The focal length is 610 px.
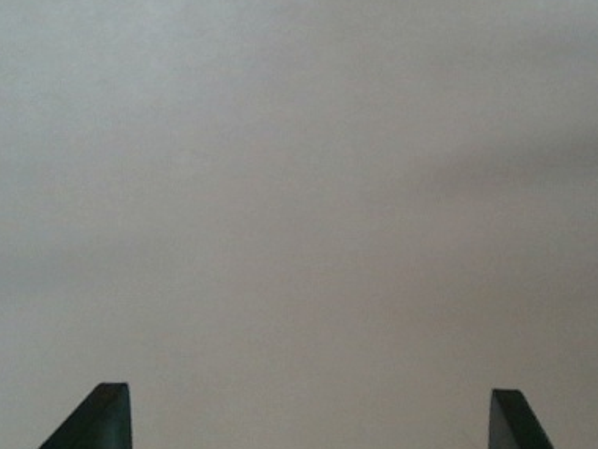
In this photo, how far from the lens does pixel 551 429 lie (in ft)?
1.865

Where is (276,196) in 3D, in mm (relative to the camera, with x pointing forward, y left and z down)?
(533, 19, -25)

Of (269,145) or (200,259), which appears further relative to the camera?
(200,259)

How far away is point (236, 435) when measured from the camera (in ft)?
1.994

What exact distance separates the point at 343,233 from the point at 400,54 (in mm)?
161

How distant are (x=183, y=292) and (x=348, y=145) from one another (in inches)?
7.96

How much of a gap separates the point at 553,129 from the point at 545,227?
85mm

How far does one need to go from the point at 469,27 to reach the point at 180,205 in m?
0.288

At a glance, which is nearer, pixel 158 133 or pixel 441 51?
pixel 441 51

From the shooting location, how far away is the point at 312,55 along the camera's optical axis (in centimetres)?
49.4

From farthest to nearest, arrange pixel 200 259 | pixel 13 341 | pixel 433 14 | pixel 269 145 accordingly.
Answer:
pixel 13 341, pixel 200 259, pixel 269 145, pixel 433 14

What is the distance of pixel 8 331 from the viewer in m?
0.600

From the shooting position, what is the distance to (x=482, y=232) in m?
0.523

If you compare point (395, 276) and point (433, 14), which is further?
point (395, 276)

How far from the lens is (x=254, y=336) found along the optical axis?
0.575 metres

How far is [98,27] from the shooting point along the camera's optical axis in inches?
19.95

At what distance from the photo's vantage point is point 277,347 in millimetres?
576

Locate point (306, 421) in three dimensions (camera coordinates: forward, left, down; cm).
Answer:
(59.5, -0.8, 18.7)

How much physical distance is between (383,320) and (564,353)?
16.9 centimetres

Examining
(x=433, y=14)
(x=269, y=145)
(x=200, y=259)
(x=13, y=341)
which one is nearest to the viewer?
(x=433, y=14)

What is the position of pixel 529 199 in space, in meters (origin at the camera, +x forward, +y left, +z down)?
(0.510, -0.199, -0.022)

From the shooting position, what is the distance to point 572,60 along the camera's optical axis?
47.4 centimetres

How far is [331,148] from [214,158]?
0.100m
